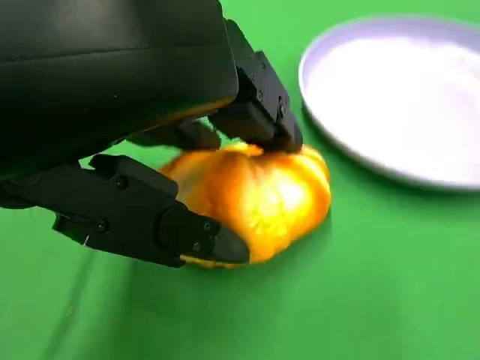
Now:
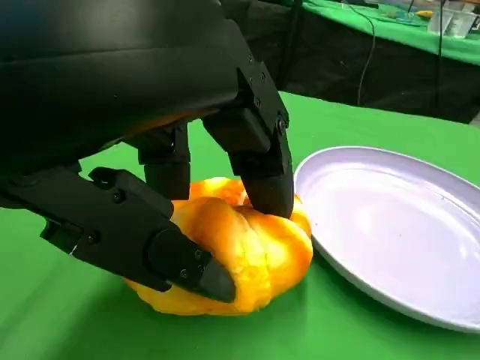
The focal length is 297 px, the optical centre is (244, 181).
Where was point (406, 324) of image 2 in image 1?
[424, 195]
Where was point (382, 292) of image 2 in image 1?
[401, 172]
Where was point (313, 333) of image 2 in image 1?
[338, 218]
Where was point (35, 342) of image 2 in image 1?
[105, 269]
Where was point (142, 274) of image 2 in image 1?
on the gripper
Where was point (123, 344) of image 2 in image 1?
hidden
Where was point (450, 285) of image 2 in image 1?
[468, 150]
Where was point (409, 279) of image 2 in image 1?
[427, 153]
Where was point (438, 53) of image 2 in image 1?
out of view
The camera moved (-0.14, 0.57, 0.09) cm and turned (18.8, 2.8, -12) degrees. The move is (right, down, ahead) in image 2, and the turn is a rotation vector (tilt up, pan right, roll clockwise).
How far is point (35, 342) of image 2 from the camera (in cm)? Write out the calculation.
Match in image 1: (105, 269)
Lens distortion: small
Corrected for the turn = (105, 269) rotated by (-18.8, -2.8, 12) degrees = (34, 353)
Shift in y = 353 − 342 = 11 px
Pixels from centre = 353 − 181 = 172 px
Depth = (focal length × move down − pixels from centre × move ahead) / shift = (297 × 0.57 − 172 × 0.09) / 11 = (169.29 − 15.48) / 11 = 153.81 / 11 = 14.0 cm
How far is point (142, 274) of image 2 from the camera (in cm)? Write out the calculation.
Match in image 1: it moves with the camera, so can't triangulate
Depth ≈ 9.0 cm
